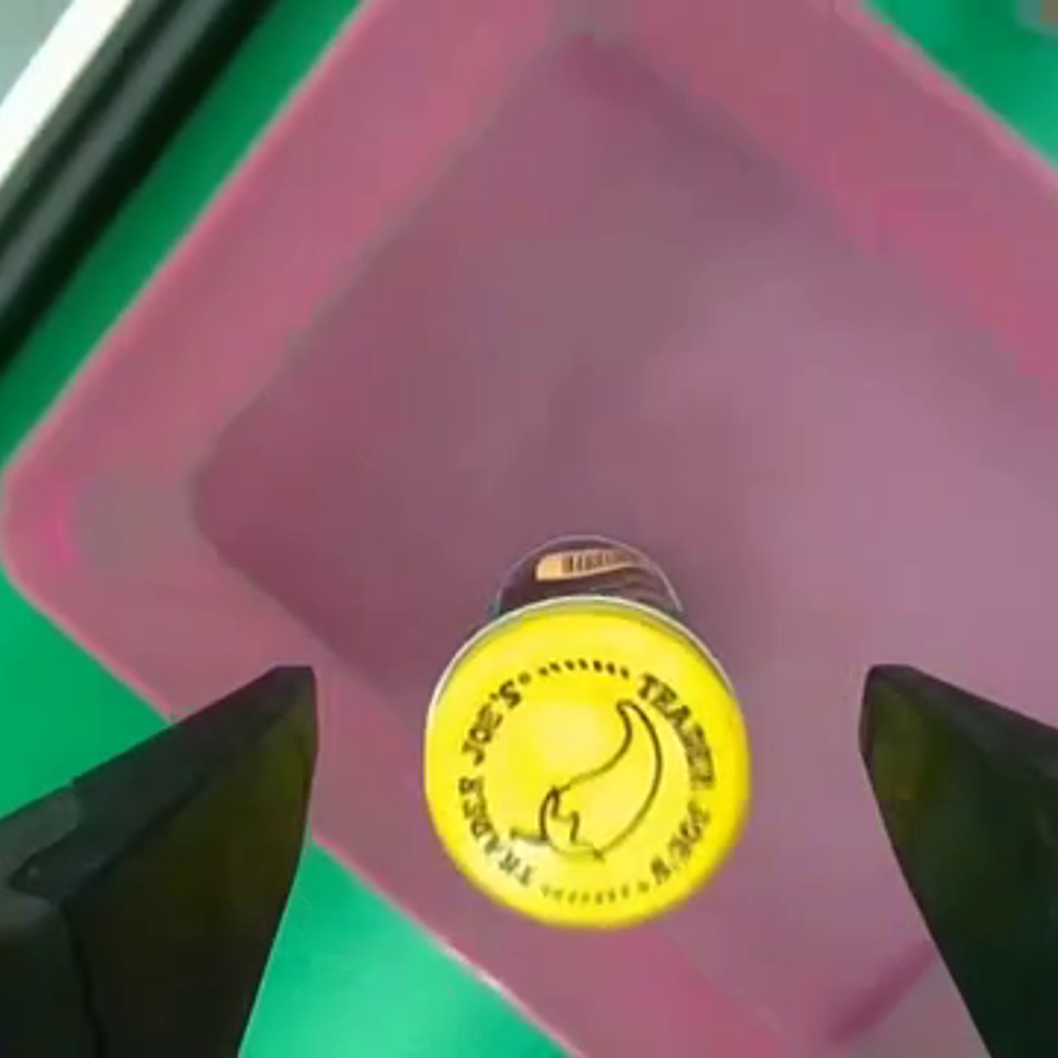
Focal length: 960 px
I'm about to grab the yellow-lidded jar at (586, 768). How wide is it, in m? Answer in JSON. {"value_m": 0.048}
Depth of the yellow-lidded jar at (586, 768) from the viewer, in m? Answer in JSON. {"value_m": 0.140}
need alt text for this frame Two dark gripper fingers on either side of a yellow-lidded Trader Joe's jar in a pink bin.
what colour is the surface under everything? Bright green
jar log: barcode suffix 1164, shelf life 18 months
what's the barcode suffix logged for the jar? The logged barcode suffix is 1164.
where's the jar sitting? It's inside the pink bin, between the gripper fingers.
